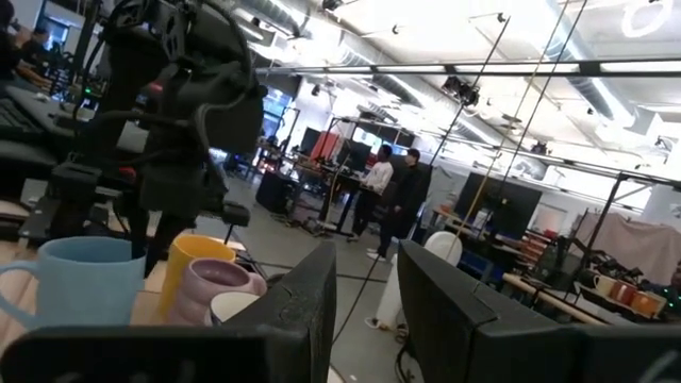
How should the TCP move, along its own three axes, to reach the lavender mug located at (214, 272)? left: 6.7 inches / down: 7.8 inches / forward: 11.2 inches
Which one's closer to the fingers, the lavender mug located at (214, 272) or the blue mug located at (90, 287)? blue mug
